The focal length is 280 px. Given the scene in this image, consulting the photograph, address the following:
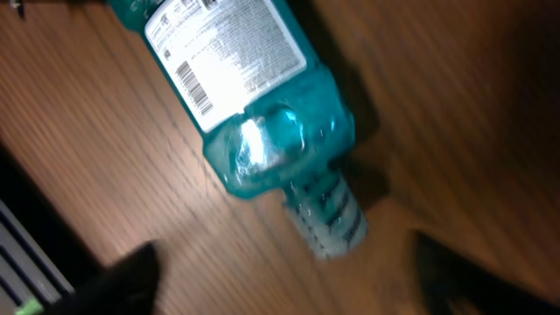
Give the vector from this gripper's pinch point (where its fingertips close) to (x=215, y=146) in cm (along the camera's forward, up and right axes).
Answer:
(2.9, 3.9, -2.7)

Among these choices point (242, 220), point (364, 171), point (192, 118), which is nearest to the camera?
point (192, 118)

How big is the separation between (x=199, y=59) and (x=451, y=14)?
0.117 m

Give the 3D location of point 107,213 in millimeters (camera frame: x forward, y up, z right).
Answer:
(193, -39, -116)

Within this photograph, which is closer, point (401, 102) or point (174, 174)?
point (401, 102)

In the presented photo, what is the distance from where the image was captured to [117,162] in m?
0.184

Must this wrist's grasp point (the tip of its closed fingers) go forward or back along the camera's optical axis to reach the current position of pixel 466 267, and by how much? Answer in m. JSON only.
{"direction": "back", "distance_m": 0.026}

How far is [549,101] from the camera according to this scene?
12.8cm

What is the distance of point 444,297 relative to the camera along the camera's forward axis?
0.081 metres

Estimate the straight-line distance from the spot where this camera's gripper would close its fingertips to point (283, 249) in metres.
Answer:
0.078

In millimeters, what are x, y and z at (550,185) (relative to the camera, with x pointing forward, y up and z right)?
(134, -14, 130)

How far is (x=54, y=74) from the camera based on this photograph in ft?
0.599

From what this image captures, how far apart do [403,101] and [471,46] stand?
0.123ft

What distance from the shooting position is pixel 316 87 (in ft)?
0.370

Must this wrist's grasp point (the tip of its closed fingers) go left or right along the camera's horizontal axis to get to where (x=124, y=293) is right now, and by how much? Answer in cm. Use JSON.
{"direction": "left", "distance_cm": 4.0}

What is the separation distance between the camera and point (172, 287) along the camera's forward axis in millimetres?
192

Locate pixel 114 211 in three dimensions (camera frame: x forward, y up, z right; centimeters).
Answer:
(19.1, -3.7, -11.0)

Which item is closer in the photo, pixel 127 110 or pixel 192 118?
pixel 192 118

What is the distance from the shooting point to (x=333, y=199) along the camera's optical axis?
0.403ft

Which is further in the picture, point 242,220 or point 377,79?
point 242,220

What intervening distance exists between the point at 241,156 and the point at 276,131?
19mm

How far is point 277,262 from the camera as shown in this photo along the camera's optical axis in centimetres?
17.2

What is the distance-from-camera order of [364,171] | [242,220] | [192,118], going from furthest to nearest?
[242,220] → [364,171] → [192,118]

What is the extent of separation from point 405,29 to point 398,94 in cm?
3.1

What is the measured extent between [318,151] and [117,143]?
5.38 inches

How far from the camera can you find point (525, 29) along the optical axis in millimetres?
126
